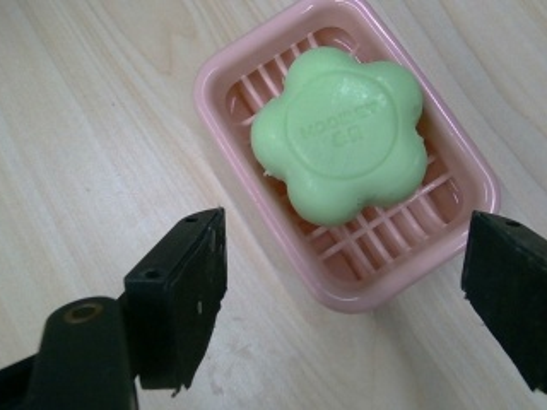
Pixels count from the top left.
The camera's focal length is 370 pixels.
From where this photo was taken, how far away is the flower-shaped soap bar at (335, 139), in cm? The camera is 12.8 centimeters from the flower-shaped soap bar at (335, 139).
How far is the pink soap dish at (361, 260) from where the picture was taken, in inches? It's roughly 6.2 inches from the lens.
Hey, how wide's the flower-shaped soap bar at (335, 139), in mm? It measures about 57 millimeters.
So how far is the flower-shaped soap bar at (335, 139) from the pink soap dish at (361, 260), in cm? Around 5.6 centimeters, point to point.
